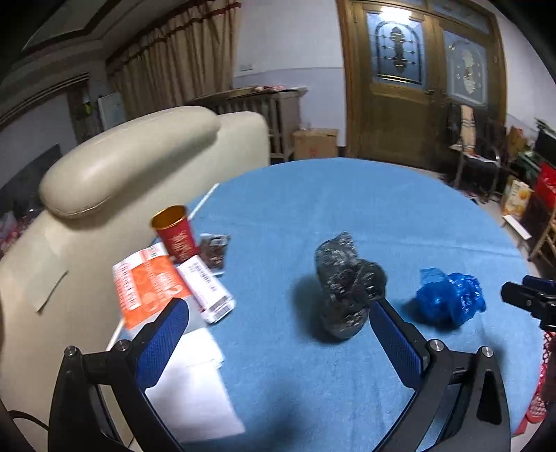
less depth (the orange tissue pack at pixel x=148, y=283 vs the dark snack wrapper at pixel x=215, y=250):
The orange tissue pack.
distance to the red paper cup at pixel x=176, y=231 minus distance to the barcode at pixel x=215, y=305:
0.05 m.
depth of the balled blue plastic bag at pixel x=448, y=301:
0.17 m.
